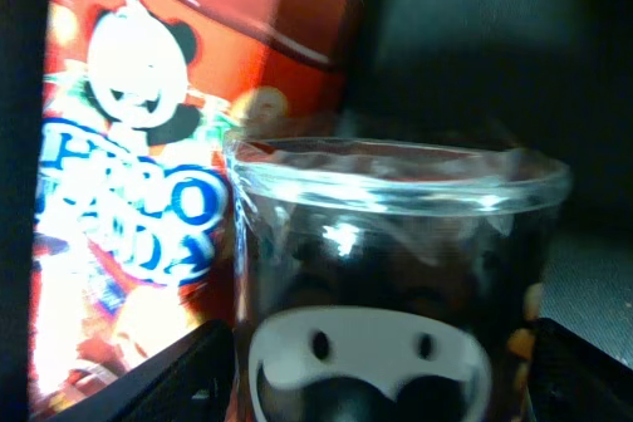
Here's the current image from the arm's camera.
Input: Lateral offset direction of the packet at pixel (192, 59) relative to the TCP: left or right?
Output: Left, I think.
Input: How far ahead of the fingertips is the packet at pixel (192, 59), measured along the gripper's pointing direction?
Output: Close to 26 millimetres.
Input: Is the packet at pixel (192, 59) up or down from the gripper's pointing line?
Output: Go up.
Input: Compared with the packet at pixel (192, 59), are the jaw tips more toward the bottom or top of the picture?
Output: The jaw tips are nearer the bottom of the picture than the packet at pixel (192, 59).
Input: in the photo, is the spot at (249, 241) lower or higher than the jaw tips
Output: The spot at (249, 241) is higher in the photo.
